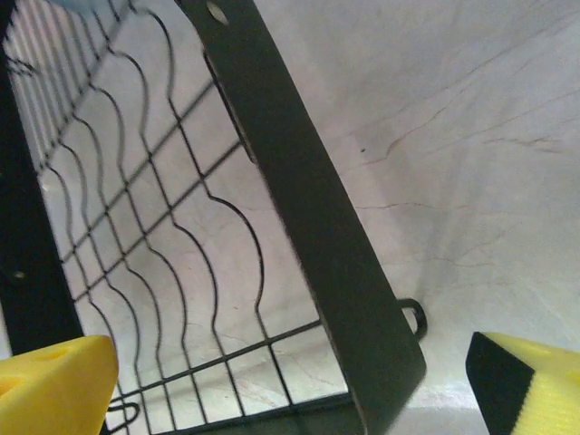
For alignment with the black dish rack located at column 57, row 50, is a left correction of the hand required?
Yes
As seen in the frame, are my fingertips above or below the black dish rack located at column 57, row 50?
Below
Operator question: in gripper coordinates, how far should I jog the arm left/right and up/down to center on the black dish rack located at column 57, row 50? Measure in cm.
Left by 22.1 centimeters; up by 6.8 centimeters
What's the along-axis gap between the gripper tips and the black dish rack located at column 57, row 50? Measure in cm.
30.5 centimeters
